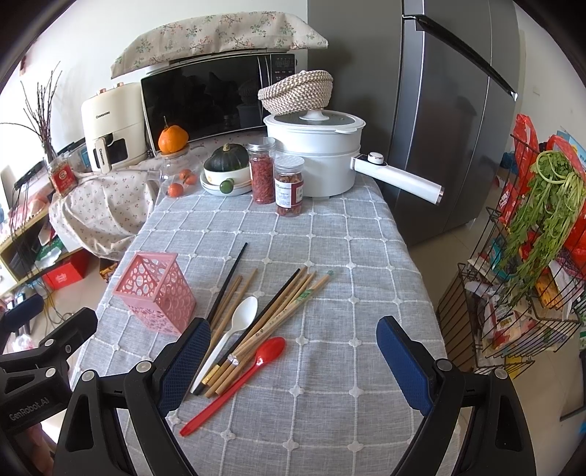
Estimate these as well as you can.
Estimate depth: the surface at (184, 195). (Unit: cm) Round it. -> 54 cm from the camera.
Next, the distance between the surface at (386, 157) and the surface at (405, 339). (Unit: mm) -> I get 608 mm.
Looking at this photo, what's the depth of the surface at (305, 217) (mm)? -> The depth is 464 mm.
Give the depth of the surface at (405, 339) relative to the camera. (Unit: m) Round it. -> Its depth is about 0.08 m.
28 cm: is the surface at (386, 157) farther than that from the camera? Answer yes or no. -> yes
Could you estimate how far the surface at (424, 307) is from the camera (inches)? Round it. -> About 12 in from the camera.
